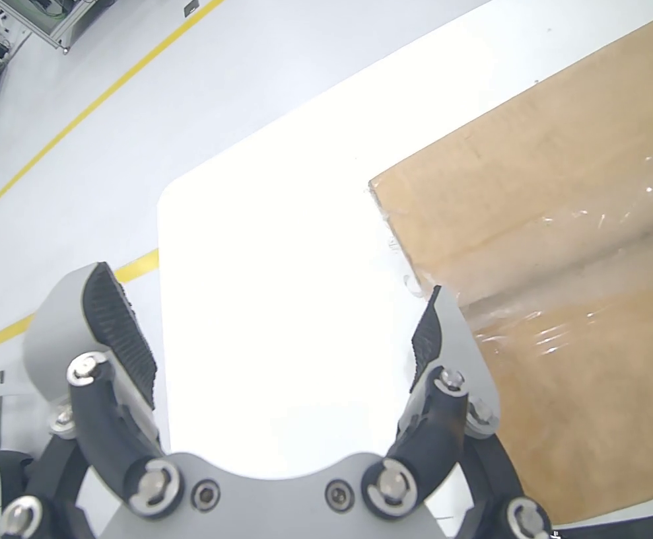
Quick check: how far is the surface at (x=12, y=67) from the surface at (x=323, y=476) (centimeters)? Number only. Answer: 539
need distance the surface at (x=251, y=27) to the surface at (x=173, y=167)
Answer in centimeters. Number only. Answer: 81
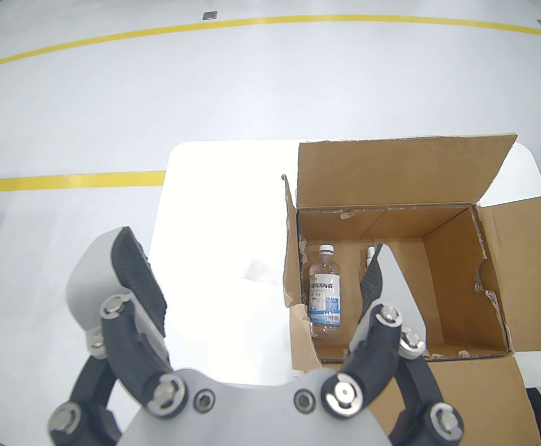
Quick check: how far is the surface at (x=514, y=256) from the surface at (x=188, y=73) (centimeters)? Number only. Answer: 197
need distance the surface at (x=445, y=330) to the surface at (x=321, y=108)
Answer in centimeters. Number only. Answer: 139
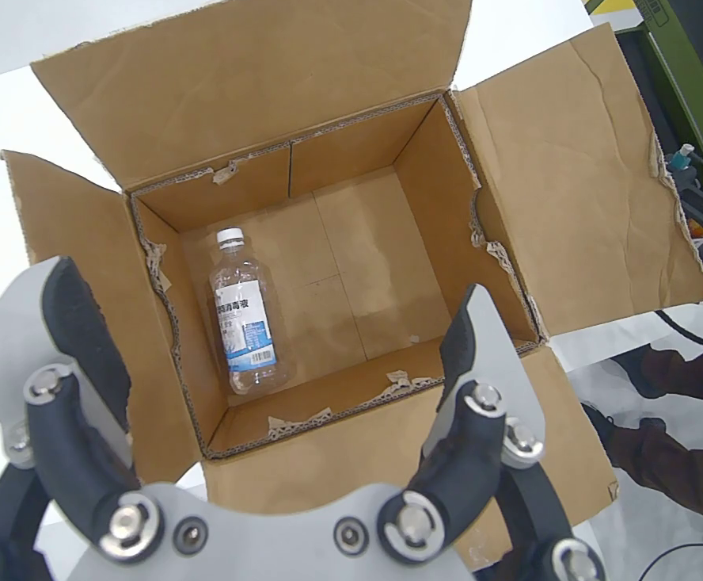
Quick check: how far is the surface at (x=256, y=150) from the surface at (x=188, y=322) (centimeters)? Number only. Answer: 18
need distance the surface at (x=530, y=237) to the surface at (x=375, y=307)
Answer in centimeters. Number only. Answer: 19
